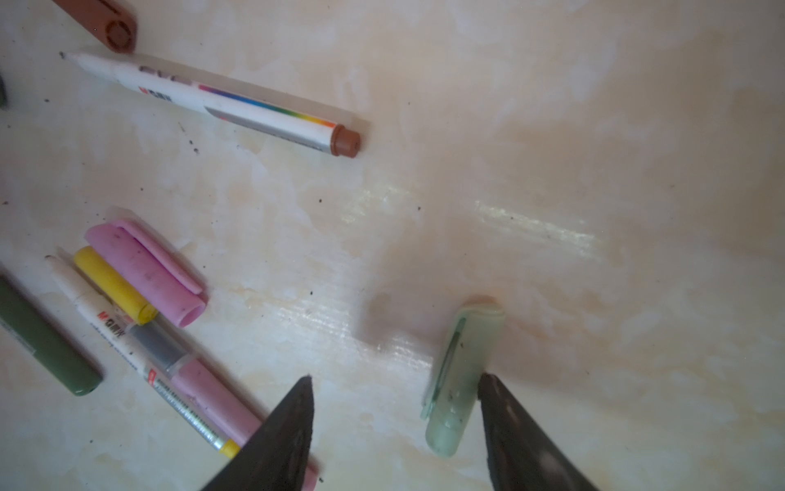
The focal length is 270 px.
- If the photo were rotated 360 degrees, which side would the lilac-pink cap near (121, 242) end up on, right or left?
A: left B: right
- A
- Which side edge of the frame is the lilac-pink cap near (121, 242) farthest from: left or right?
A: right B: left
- A
